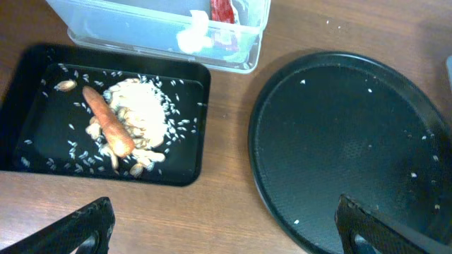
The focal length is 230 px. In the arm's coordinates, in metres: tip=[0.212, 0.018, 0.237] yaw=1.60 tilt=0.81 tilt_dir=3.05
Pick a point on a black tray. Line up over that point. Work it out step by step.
Black tray: at (191, 169)
Where the gripper would land: (203, 209)
Gap right in the picture ≈ -0.019 m
Gap up in the picture ≈ 0.056 m
Picture right, in the arm's axes = (cos(yaw), sin(yaw)) = (cos(1.60), sin(1.60)) = (-0.029, 1.000)
Picture up, in the arm's axes = (-sin(yaw), cos(yaw)) = (-1.000, -0.029)
Move = gap right × picture right + gap up × picture up = -0.019 × (-0.029, 1.000) + 0.056 × (-1.000, -0.029) = (-0.055, -0.021) m
Goal = tip + move = (0.212, 0.018) + (-0.055, -0.021) = (0.157, -0.003) m
Length of the move = √((-0.055)² + (-0.021)²) = 0.059 m
Lined up to begin with (within 0.02 m)? 0.059 ≥ 0.02, so no
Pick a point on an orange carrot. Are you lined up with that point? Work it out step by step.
Orange carrot: at (108, 128)
Where the gripper would land: (203, 209)
Gap right in the picture ≈ -0.133 m
Gap up in the picture ≈ 0.101 m
Picture right, in the arm's axes = (cos(yaw), sin(yaw)) = (cos(1.60), sin(1.60)) = (-0.029, 1.000)
Picture up, in the arm's axes = (-sin(yaw), cos(yaw)) = (-1.000, -0.029)
Move = gap right × picture right + gap up × picture up = -0.133 × (-0.029, 1.000) + 0.101 × (-1.000, -0.029) = (-0.097, -0.136) m
Goal = tip + move = (0.212, 0.018) + (-0.097, -0.136) = (0.115, -0.118) m
Length of the move = √((-0.097)² + (-0.136)²) = 0.167 m
Lined up (within 0.02 m)? 0.167 ≥ 0.02, so no
